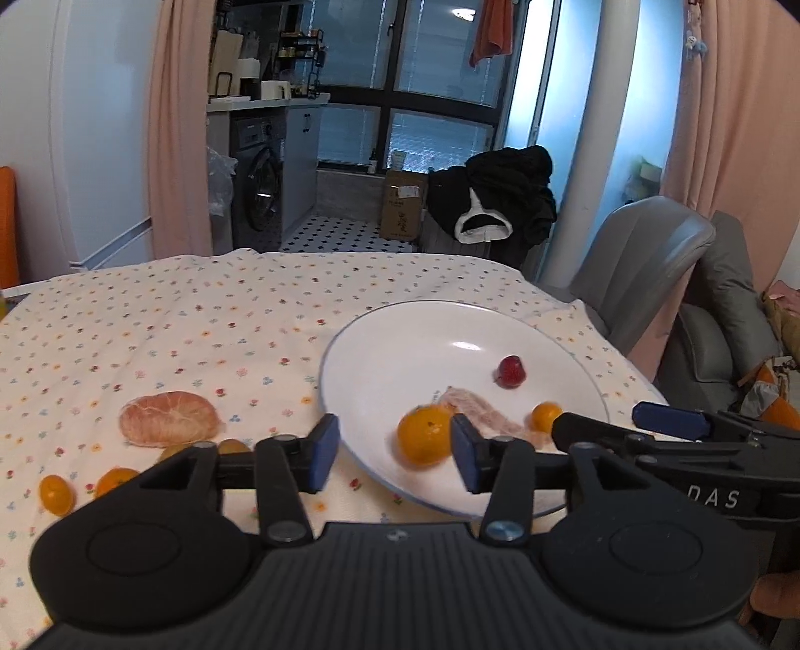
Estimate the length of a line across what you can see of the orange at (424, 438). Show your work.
Physical span ~ 3.7 cm
Edge pixels: (424, 406), (424, 466)
Span in pixels = 466 - 406 = 60 px
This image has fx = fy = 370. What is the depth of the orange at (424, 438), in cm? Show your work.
Distance = focal length * physical span / span in pixels = 370 * 3.7 / 60 = 22.8 cm
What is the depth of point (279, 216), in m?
1.988
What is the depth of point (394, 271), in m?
0.454
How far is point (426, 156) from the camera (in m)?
2.513
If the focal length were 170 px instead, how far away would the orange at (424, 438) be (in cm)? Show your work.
Distance = focal length * physical span / span in pixels = 170 * 3.7 / 60 = 10.5 cm
